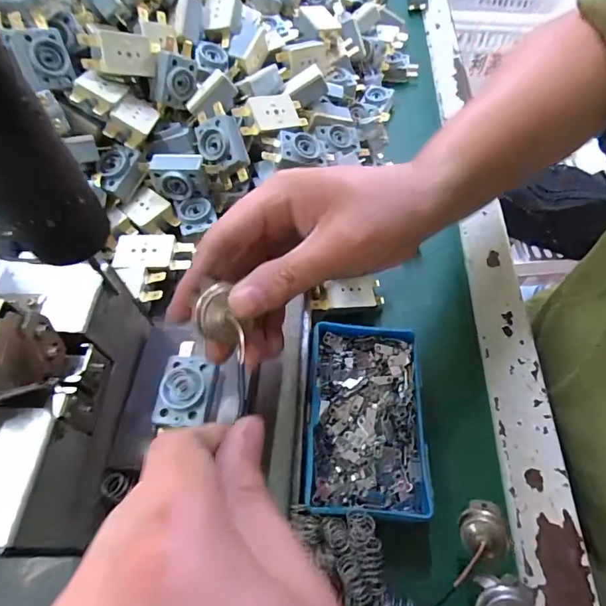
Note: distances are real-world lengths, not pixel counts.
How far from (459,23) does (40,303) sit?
3.121 ft

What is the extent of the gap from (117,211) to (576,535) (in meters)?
0.358

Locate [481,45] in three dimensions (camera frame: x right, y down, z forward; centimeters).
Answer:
(37.2, -53.7, 87.0)

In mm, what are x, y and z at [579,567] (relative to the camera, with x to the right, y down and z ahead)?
(155, 148, 250)

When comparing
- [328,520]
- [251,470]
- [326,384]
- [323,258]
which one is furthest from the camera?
[326,384]

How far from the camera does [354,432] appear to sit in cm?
28.3

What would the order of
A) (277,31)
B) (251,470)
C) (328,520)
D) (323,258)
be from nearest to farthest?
1. (251,470)
2. (323,258)
3. (328,520)
4. (277,31)

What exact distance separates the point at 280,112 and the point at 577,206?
0.443m

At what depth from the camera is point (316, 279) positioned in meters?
0.197

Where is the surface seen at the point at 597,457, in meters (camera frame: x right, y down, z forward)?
(0.191, 0.100, 0.285)

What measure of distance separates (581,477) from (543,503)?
50mm

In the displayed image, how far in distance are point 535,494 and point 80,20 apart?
0.448 metres

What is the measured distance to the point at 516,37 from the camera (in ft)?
2.775

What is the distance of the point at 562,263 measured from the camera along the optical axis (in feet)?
1.956

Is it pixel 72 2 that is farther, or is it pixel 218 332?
pixel 72 2

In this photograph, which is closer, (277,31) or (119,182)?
(119,182)

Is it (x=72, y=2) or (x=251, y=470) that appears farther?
(x=72, y=2)

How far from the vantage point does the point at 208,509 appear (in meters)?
0.107

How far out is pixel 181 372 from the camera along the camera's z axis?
24.1 centimetres

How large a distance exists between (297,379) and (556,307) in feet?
0.776

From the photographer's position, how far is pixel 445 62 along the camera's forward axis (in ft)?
1.622

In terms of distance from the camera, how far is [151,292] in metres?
0.283

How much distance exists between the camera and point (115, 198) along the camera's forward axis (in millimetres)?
315
